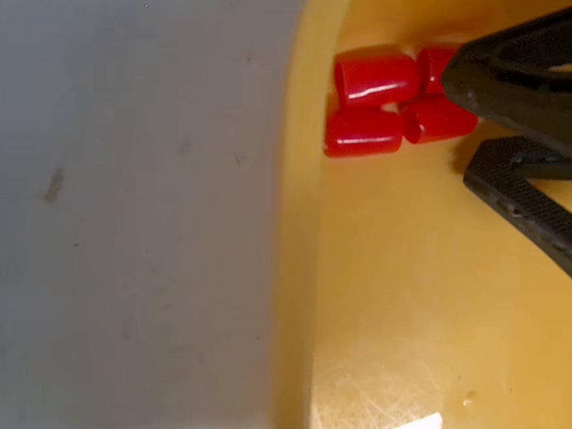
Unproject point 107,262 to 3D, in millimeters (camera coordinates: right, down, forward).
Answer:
(-42, 12, 122)

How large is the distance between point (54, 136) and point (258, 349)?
6.9cm

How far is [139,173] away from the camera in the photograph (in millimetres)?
123

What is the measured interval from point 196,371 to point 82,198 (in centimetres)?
5.0

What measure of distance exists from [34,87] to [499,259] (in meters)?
0.14

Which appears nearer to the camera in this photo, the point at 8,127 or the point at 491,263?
the point at 8,127

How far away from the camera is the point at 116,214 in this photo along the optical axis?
122 mm

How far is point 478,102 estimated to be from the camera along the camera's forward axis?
10.1 cm

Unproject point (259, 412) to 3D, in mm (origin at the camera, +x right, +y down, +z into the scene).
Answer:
(-7, 55, 131)

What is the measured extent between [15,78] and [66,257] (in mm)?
38

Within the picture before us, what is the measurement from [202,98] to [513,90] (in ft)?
0.25

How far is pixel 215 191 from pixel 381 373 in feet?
0.23

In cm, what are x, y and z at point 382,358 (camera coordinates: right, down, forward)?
(3.1, 4.3, 13.4)

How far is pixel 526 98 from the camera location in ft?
0.28

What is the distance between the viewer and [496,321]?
0.14 meters

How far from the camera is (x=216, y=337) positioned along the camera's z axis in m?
0.13

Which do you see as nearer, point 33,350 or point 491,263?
point 33,350

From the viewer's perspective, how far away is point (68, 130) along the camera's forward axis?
12.0 centimetres

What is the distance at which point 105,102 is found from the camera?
0.12m

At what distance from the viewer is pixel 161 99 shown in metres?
0.12
